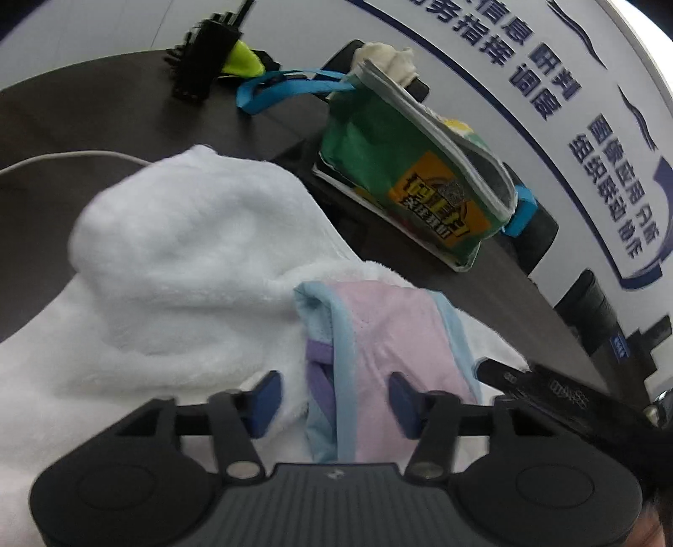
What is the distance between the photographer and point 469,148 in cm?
31.4

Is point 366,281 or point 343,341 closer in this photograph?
point 343,341

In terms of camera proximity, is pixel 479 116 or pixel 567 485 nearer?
pixel 567 485

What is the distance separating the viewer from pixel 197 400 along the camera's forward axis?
0.126 metres

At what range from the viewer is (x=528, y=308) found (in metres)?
0.561

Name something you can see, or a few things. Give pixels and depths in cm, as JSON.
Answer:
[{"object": "white towel", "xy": [181, 252], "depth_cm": 12.8}, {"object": "green bag", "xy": [403, 168], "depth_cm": 34.7}, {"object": "pink garment", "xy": [390, 336], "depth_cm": 19.4}]

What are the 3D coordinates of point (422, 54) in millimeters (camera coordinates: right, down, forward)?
(582, -1687, 1544)

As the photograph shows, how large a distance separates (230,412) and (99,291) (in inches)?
3.04

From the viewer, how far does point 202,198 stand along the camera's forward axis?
0.136 m

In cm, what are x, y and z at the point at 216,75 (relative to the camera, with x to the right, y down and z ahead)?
(-15.6, -29.9, 30.4)

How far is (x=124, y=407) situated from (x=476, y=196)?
390mm

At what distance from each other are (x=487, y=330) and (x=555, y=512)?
13.57 inches

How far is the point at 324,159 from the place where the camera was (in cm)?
37.2

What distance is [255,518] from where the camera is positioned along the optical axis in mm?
45

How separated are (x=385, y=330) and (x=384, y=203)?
238mm

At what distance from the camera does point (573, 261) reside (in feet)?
7.165

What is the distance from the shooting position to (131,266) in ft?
0.350

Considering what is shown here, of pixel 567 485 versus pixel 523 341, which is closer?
pixel 567 485
